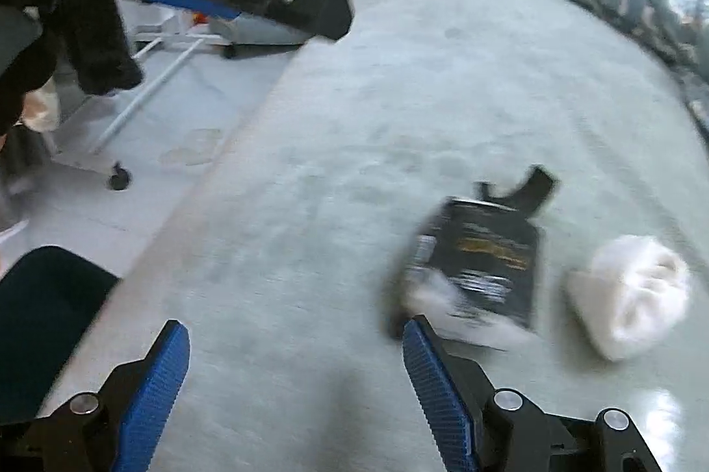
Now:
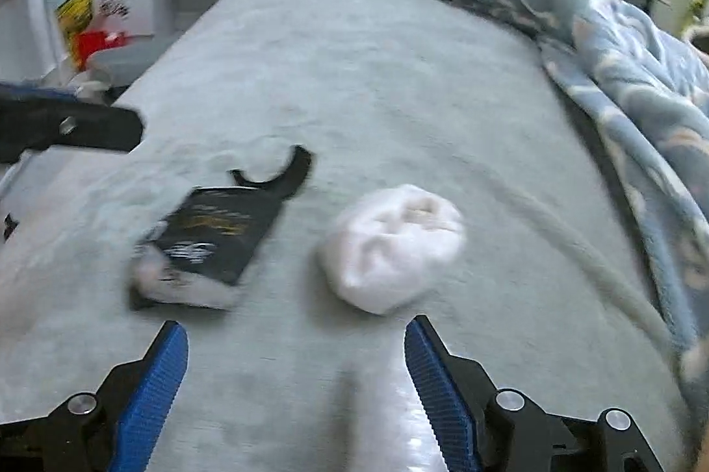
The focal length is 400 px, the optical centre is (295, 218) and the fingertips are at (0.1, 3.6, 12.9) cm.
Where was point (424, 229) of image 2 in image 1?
[669, 287]
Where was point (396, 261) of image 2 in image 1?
[656, 318]
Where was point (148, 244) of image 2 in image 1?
[427, 267]
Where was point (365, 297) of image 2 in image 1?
[624, 348]
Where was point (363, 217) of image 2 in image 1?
[629, 268]
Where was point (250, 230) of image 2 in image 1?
[531, 265]
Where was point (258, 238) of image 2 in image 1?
[532, 273]
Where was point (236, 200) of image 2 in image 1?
[499, 222]
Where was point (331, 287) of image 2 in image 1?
[586, 332]
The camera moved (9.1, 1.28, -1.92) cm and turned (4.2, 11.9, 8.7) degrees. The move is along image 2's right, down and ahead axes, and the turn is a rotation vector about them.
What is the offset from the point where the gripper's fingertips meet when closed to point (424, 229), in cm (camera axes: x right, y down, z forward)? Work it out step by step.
In image 1: (669, 287)
Lens distortion: too large to triangulate
Estimated depth ≈ 17.1 cm
Right of the camera ≈ 5.7 cm
Down from the camera ≈ 0.5 cm
Offset = (right, down, depth) - fingertips = (5.7, 0.5, 17.1) - (0.1, 3.6, 12.9) = (5.6, -3.1, 4.2) cm
Between the fingers? no
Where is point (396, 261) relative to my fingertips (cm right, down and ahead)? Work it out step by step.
In image 1: (656, 318)
Lens distortion: too large to triangulate
Estimated depth ≈ 15.9 cm
Right of the camera = (x - centre x) * depth / focal length = (396 - 295) * 15.9 / 400 = 4.0 cm
Down from the camera = (y - centre y) * depth / focal length = (261 - 218) * 15.9 / 400 = 1.7 cm
Offset = (right, down, depth) - fingertips = (4.0, 1.7, 15.9) - (0.1, 3.6, 12.9) = (3.9, -1.9, 3.0) cm
Between the fingers? no
